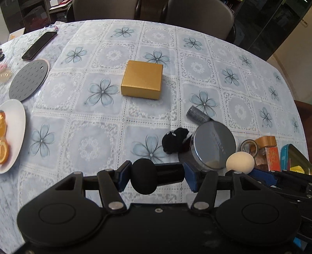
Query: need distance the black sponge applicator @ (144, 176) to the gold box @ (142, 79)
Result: Approx. 9.2 in.
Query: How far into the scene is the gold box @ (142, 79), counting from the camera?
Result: Approx. 12.1 in.
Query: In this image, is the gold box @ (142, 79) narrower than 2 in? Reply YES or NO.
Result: NO.
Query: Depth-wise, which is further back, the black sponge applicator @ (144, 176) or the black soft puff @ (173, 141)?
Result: The black soft puff.
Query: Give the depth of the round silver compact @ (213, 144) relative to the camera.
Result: Approx. 8.5 in.
